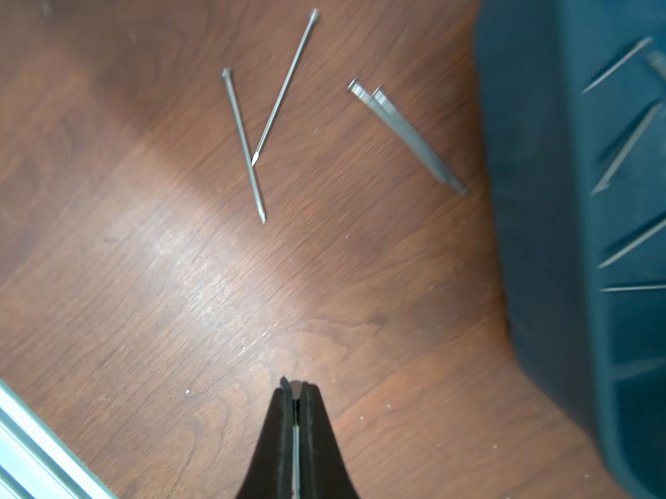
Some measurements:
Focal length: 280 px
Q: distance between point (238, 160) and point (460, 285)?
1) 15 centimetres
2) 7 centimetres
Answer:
1
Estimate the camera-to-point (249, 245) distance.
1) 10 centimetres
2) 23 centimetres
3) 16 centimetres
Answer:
3
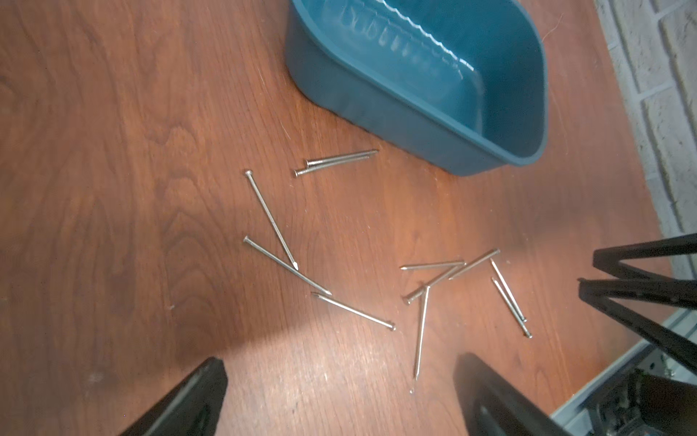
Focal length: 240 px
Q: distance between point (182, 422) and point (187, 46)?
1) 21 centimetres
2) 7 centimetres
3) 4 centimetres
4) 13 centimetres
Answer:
1
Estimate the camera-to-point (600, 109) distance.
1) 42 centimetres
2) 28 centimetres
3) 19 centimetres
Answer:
1
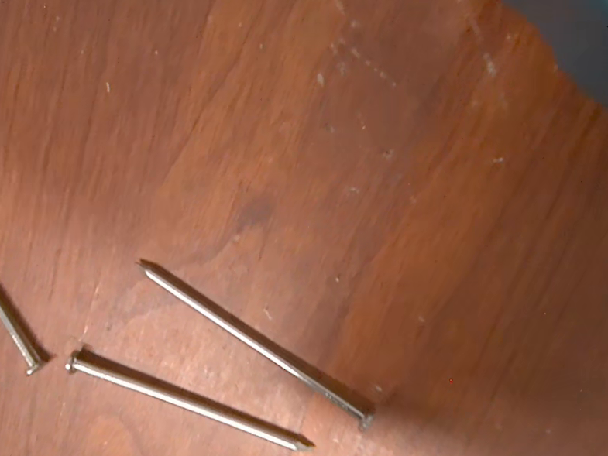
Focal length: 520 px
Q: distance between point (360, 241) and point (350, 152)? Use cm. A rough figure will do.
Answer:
2 centimetres.
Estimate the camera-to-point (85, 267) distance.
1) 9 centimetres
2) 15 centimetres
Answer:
2
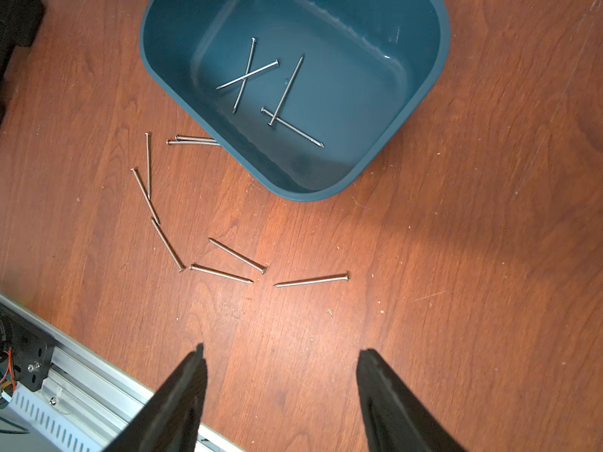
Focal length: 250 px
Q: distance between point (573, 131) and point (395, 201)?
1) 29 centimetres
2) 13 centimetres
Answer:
2
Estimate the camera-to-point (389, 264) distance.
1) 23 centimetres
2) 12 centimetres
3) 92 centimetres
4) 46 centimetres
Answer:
1
